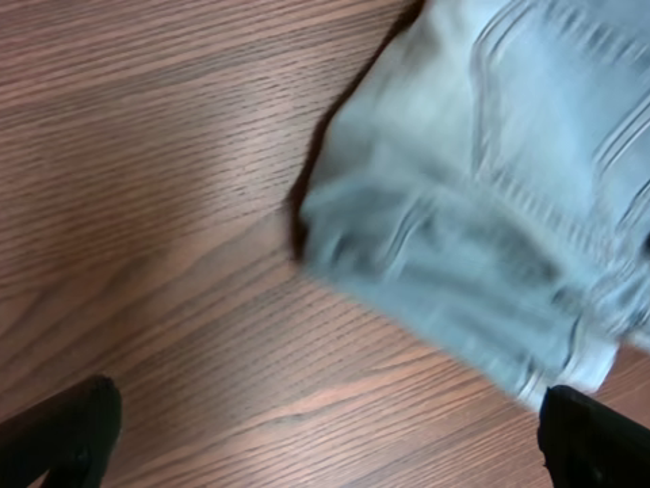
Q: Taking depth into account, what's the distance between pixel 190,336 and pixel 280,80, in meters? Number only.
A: 0.158
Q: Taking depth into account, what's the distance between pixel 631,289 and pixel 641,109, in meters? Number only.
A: 0.129
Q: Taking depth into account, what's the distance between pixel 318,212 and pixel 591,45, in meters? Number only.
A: 0.212
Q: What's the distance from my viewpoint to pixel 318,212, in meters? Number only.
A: 0.265
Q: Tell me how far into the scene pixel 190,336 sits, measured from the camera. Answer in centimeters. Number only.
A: 26.1
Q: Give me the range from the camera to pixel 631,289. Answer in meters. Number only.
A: 0.316
